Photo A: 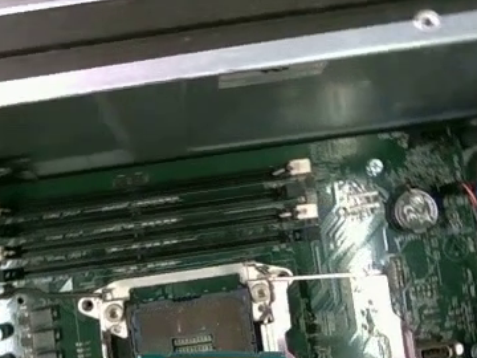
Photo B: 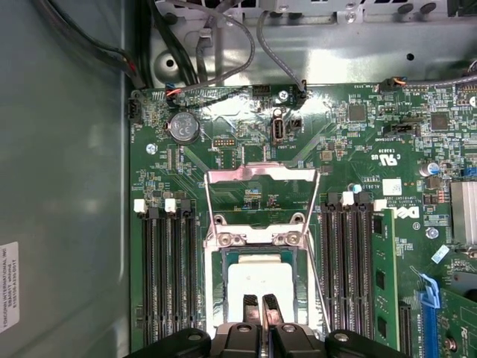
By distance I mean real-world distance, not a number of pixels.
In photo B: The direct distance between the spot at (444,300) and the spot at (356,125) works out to 12.6 centimeters.
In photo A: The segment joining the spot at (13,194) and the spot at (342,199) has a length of 15.9 centimeters.
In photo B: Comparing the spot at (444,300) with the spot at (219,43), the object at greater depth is the spot at (219,43).
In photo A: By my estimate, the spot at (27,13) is 10.4 centimeters from the camera.
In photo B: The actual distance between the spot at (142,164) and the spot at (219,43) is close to 11.0 centimeters.
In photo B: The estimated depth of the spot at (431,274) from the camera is 20.2 centimeters.
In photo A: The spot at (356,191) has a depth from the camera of 26.3 centimeters.
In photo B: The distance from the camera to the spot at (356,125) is 20.8 centimeters.
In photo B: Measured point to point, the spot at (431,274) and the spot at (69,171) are 23.5 centimeters apart.
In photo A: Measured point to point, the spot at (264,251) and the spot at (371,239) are 5.2 centimeters apart.
